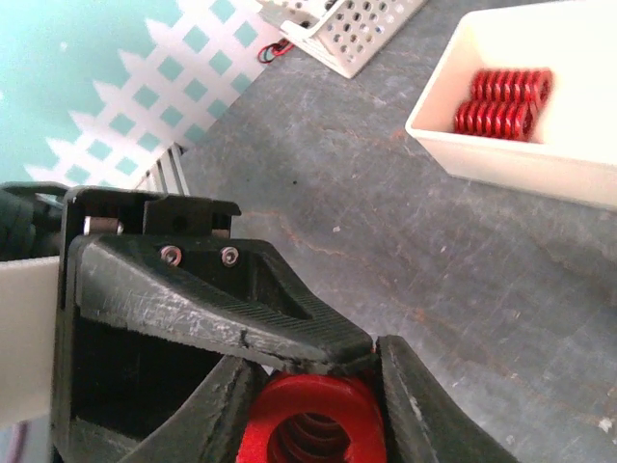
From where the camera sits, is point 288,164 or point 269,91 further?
point 269,91

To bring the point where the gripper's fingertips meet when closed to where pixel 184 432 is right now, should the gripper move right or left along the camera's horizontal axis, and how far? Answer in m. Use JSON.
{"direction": "left", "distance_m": 0.018}

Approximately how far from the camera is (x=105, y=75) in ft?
1.781

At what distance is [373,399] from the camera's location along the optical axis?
8.7cm

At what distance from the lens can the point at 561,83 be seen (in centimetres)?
28.0

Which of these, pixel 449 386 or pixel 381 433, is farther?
pixel 449 386

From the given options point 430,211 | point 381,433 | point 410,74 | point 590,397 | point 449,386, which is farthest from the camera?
point 410,74

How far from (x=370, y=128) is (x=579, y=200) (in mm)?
203

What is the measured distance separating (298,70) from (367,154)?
21.2cm

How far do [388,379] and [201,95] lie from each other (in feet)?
2.033

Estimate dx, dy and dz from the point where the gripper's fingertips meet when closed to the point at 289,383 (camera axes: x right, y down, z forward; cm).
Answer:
(-0.5, 0.1, -1.2)

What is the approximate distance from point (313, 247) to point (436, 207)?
0.122 m

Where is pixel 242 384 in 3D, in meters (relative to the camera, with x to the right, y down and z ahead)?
(-0.012, 0.030, 0.073)

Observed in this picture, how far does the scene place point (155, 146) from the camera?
63.5cm

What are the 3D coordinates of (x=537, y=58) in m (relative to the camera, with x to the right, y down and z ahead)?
(0.171, -0.126, 0.274)

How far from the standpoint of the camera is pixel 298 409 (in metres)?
0.084

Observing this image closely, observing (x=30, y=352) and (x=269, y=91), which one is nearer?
(x=30, y=352)

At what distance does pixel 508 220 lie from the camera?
272 millimetres

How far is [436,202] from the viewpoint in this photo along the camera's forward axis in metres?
0.312

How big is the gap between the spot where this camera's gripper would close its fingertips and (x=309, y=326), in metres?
0.010

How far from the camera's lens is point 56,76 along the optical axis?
0.522 metres

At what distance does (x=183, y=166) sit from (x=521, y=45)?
48.3cm

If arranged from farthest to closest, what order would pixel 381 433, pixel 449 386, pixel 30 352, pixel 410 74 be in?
pixel 410 74 > pixel 449 386 > pixel 30 352 > pixel 381 433

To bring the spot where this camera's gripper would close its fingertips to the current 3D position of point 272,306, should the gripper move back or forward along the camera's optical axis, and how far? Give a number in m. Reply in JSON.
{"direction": "forward", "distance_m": 0.028}

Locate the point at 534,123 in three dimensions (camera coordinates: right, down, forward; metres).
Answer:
(0.173, -0.080, 0.280)

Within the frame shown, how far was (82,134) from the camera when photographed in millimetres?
580

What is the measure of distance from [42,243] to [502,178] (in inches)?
11.27
